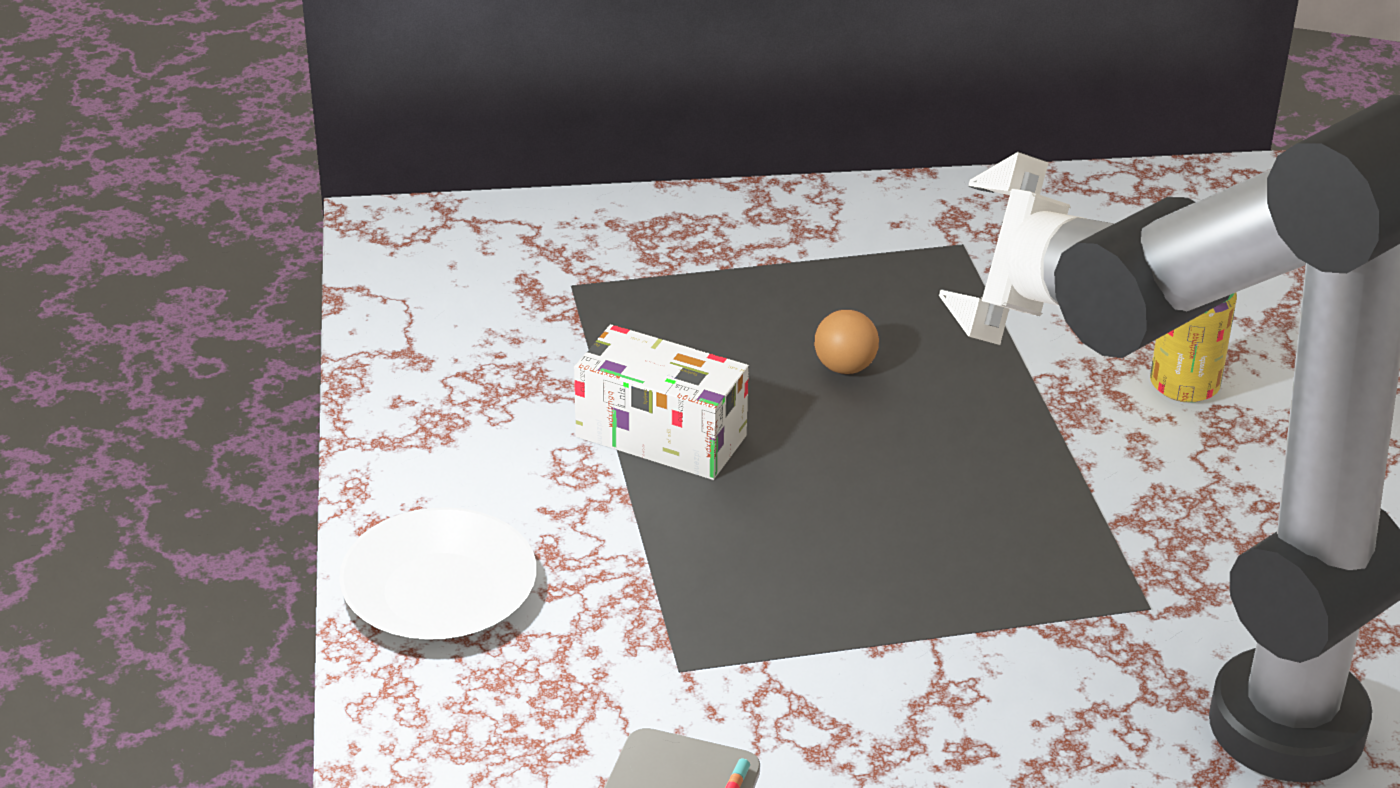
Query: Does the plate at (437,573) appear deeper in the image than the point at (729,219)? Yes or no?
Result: No
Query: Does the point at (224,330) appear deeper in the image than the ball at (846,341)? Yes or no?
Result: Yes
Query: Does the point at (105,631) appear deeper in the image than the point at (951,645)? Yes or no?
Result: Yes
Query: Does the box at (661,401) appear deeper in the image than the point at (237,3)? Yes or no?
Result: No
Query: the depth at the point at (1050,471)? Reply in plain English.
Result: From the viewpoint of this photo, the point at (1050,471) is 2.0 metres away.
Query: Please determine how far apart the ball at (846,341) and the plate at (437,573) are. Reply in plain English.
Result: The ball at (846,341) and the plate at (437,573) sit about 0.4 metres from each other.
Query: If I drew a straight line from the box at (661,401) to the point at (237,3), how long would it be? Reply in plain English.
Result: The direct distance between the box at (661,401) and the point at (237,3) works out to 2.5 metres.
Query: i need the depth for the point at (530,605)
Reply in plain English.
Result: The camera is separated from the point at (530,605) by 1.9 metres.
